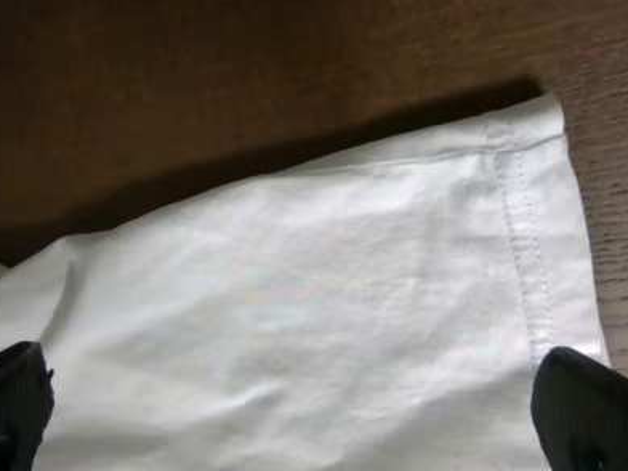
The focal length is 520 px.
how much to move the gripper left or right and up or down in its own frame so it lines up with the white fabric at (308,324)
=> It's 0.5cm right and 5.0cm down in the gripper's frame.
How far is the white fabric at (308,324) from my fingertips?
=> My estimate: 8.8cm.
